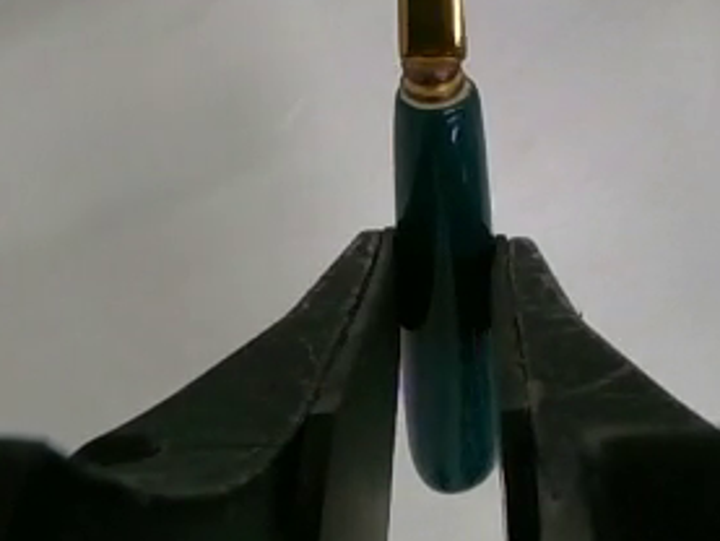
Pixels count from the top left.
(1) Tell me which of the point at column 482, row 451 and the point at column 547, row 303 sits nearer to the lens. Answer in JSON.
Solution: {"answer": "point at column 547, row 303"}
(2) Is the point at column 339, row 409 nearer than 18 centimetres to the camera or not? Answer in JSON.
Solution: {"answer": true}
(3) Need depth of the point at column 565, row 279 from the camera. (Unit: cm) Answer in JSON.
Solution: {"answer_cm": 26.2}
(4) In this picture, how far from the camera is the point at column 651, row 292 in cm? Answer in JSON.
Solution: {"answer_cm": 27.0}
